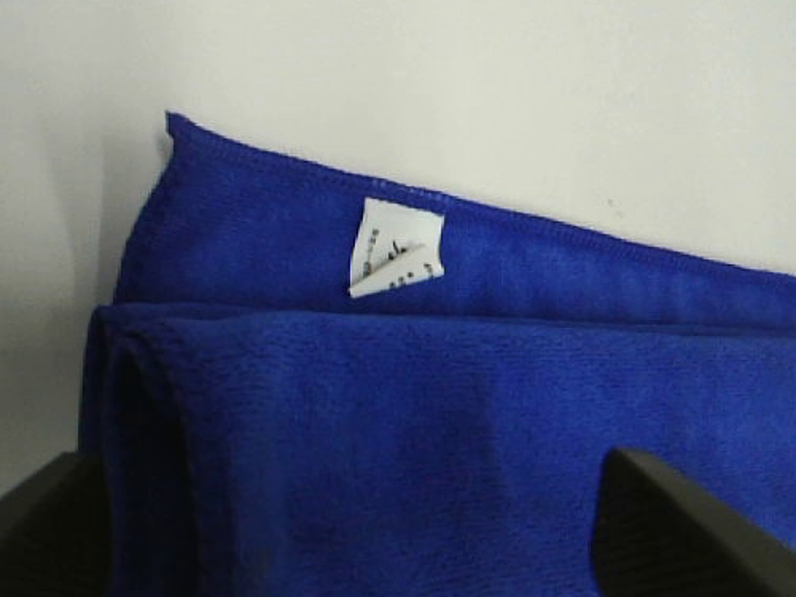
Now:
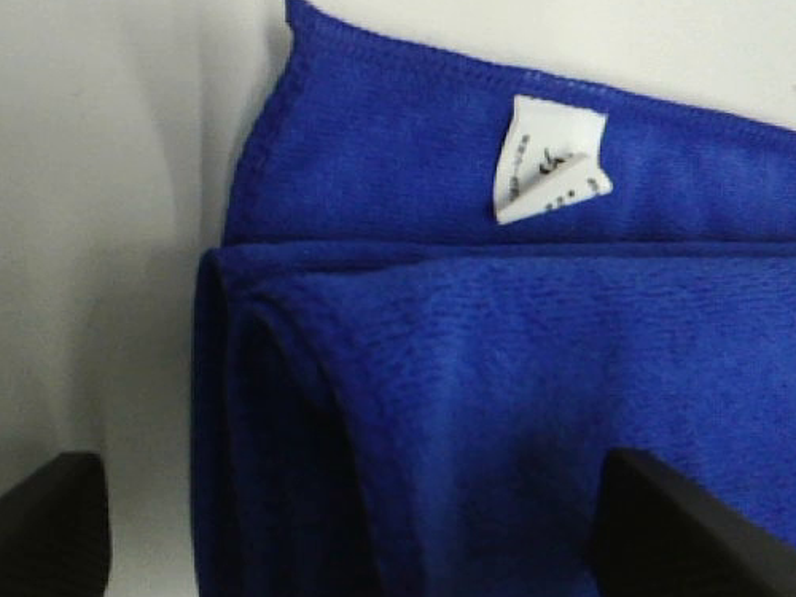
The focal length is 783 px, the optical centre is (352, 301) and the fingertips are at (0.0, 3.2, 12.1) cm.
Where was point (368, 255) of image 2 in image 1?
[229, 311]
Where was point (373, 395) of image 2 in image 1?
[204, 394]
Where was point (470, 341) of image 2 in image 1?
[295, 367]
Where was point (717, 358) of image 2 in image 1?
[516, 400]
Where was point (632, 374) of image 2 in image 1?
[441, 407]
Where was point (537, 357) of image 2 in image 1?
[355, 385]
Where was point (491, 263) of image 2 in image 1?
[324, 315]
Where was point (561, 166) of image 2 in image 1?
[404, 253]
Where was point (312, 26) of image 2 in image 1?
[189, 136]
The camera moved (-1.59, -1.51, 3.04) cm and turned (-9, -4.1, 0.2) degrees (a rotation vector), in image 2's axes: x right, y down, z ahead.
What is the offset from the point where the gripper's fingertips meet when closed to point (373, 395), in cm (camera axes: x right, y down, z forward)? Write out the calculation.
Match in image 1: (204, 394)
Lens distortion: small
Corrected for the turn = (204, 394) rotated by (9, 4.1, -0.2) degrees = (262, 271)
Disparity in y = 271 - 395 = -124 px
Pixels from centre = 271 - 301 = -30 px
Depth = (focal length * move down - pixels from centre * move ahead) / disparity = (783 * (-1.51) - (-30) * 3.04) / (-124) = (-1182.33 - (-91.2)) / (-124) = -1091.13 / (-124) = 8.8 cm
Right of the camera = (x - centre x) * depth / focal length = (373 - 352) * 8.8 / 783 = 0.2 cm
Down from the camera = (y - centre y) * depth / focal length = (395 - 301) * 8.8 / 783 = 1.1 cm
From the fingertips = (right, down, depth) - fingertips = (0.2, 1.1, 8.8) - (0.0, 3.2, 12.1) = (0.2, -2.1, -3.3) cm
Would closing now pinch that exact spot? no
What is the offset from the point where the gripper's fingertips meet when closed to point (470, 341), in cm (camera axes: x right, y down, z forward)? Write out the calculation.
Match in image 1: (295, 367)
Lens distortion: small
Corrected for the turn = (295, 367) rotated by (9, 4.1, -0.2) degrees = (351, 244)
Disparity in x = 351 - 470 = -119 px
Pixels from centre = 351 - 352 = -1 px
Depth = (focal length * move right - pixels from centre * move ahead) / disparity = (783 * (-1.59) - (-1) * 3.04) / (-119) = (-1244.97 - (-3.04)) / (-119) = -1241.93 / (-119) = 10.4 cm
Right of the camera = (x - centre x) * depth / focal length = (470 - 352) * 10.4 / 783 = 1.6 cm
Down from the camera = (y - centre y) * depth / focal length = (341 - 301) * 10.4 / 783 = 0.5 cm
From the fingertips = (right, down, depth) - fingertips = (1.6, 0.5, 10.4) - (0.0, 3.2, 12.1) = (1.6, -2.7, -1.7) cm
Would closing now pinch that exact spot? no
